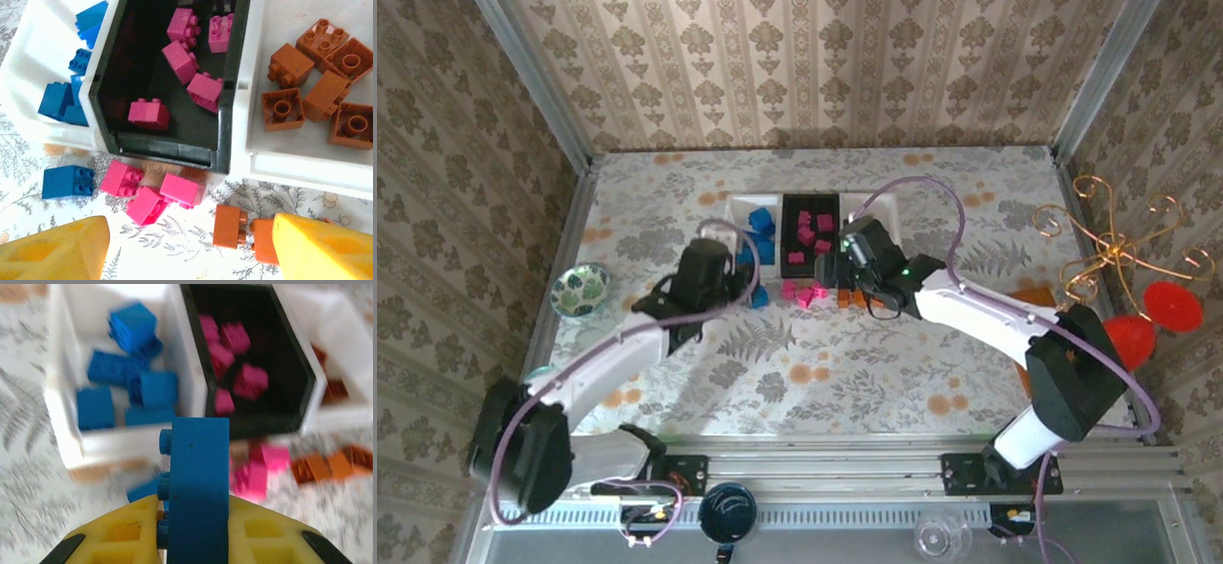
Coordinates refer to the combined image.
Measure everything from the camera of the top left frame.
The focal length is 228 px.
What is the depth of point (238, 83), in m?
0.156
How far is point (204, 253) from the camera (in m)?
0.207
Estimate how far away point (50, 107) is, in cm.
26.1
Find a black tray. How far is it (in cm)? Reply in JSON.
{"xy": [140, 70], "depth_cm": 24.3}
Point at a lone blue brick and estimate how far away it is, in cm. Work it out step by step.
Pixel: (67, 181)
Opposite edges: (66, 166), (69, 197)
Span in the image = √((69 - 66)² + (197 - 166)²) = 31 px
True span ≈ 3.2 cm
Depth = focal length · true span / span in the image = 228 · 3.2 / 31 = 23.5 cm
